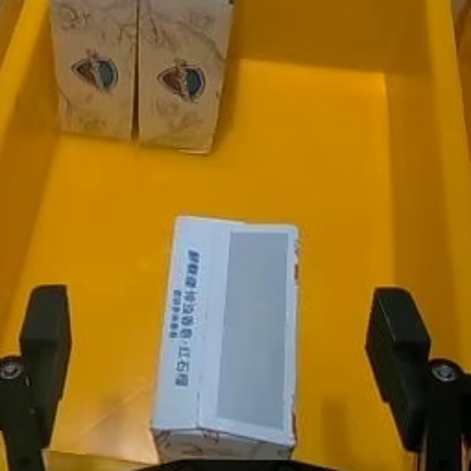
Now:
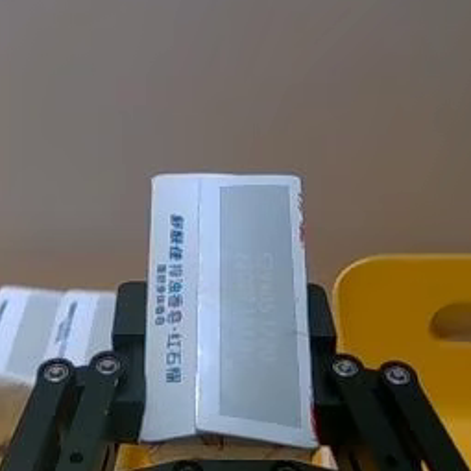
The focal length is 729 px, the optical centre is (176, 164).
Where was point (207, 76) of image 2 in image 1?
out of view
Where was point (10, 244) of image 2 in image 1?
out of view
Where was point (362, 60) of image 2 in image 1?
out of view
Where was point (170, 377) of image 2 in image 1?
moved
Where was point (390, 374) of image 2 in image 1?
on the gripper
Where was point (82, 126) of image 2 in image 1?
out of view
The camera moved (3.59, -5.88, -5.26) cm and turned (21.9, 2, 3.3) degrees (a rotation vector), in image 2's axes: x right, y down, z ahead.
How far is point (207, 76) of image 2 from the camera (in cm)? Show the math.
Match in image 1: out of view, so can't triangulate
Depth: about 33.3 cm
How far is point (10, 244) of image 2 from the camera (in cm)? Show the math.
Match in image 1: out of view, so can't triangulate
Depth: about 39.8 cm
